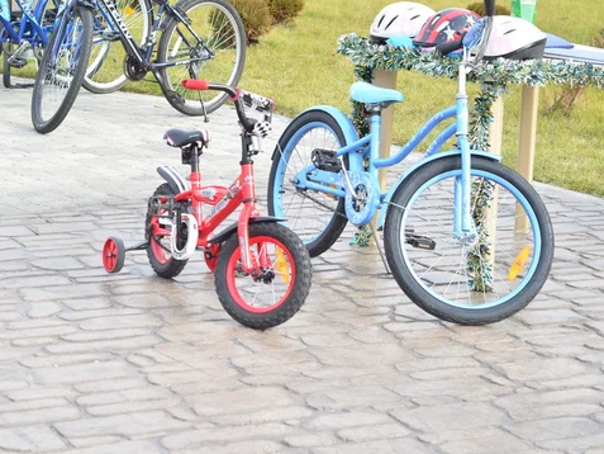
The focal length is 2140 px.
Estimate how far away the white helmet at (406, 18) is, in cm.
1050.5
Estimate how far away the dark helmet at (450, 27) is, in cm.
984.7
